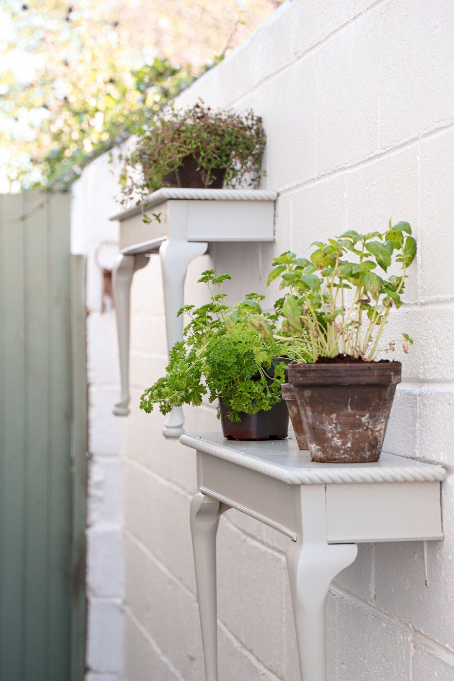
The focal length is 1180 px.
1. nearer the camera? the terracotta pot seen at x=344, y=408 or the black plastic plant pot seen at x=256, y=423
terracotta pot
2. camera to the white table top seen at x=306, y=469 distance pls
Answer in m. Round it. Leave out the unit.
1.5
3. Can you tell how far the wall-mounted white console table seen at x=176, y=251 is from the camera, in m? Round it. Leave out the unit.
2.1
